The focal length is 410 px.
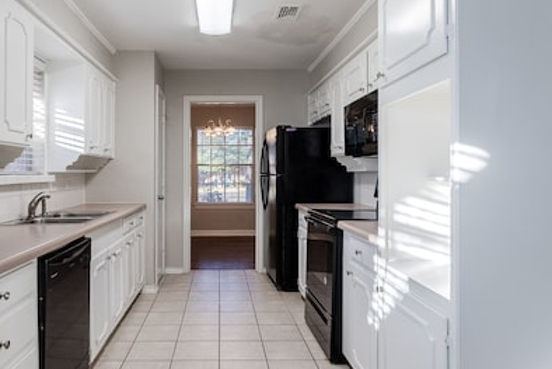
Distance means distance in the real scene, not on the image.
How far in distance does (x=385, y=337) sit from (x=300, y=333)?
4.57 feet

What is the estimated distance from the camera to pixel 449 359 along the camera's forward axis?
1.46m

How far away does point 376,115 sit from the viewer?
8.55ft

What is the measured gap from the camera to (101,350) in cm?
269

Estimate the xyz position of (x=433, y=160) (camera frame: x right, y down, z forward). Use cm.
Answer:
(75, -12, 210)

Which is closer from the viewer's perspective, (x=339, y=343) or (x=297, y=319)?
(x=339, y=343)

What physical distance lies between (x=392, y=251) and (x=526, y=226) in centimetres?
63

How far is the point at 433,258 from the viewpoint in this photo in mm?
1953

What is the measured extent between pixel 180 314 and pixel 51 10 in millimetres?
2599

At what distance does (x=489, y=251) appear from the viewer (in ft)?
4.65

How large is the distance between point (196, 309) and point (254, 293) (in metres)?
0.74

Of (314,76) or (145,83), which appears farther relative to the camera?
(314,76)

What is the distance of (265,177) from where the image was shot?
4785 mm

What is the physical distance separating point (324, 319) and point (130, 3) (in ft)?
8.88

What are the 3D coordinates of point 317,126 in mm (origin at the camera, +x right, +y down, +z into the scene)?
(413, -613, 4449)

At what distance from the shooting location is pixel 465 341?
4.63 feet

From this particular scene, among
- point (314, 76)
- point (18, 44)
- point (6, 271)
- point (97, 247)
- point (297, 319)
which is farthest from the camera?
point (314, 76)

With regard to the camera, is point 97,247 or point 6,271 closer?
point 6,271

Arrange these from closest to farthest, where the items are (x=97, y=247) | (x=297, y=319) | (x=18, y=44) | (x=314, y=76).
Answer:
(x=18, y=44) → (x=97, y=247) → (x=297, y=319) → (x=314, y=76)

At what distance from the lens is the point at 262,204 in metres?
4.99

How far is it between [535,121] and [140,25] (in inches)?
121

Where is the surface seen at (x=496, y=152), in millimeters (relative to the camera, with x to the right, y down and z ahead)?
(696, -105, 1421)

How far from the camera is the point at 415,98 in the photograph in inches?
77.2
